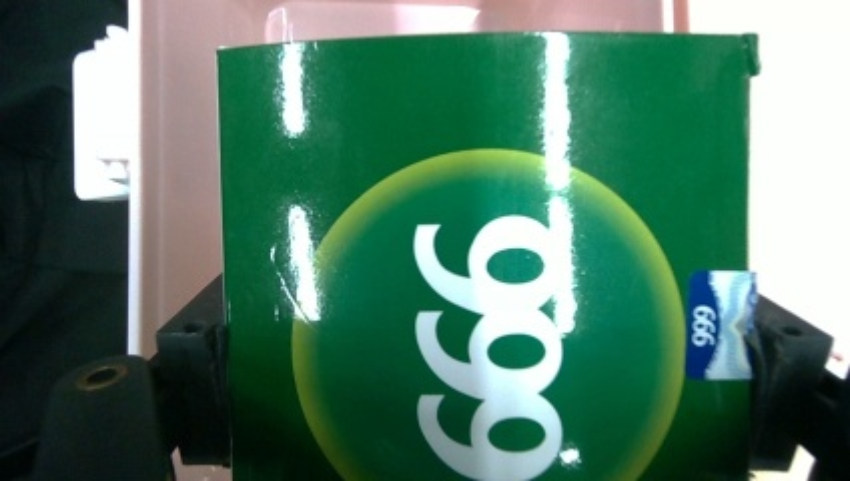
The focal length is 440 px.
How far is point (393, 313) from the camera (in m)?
0.064
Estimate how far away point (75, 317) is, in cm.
23.3
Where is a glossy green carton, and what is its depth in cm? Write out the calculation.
Position in the image: (488, 287)
Edges: (225, 256), (744, 256)
Span in the image = 744 - 225 = 519 px
Real span: about 7.8 cm
Depth = focal length * real span / span in the image = 440 * 7.8 / 519 = 6.6 cm
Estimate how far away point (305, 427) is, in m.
0.068
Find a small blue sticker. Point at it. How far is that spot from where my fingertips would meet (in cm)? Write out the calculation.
Where the fingertips would meet: at (458, 265), depth: about 11.2 cm
Small blue sticker: at (720, 297), depth: about 6.5 cm
Forward = object depth - fingertip depth = 6.5 - 11.2 = -4.7 cm
Right of the fingertips: about 3.6 cm
Down from the fingertips: about 0.2 cm
Straight-line distance = sqrt(forward^2 + right^2 + down^2) = sqrt((-4.7)^2 + 3.6^2 + 0.2^2) = 5.9 cm
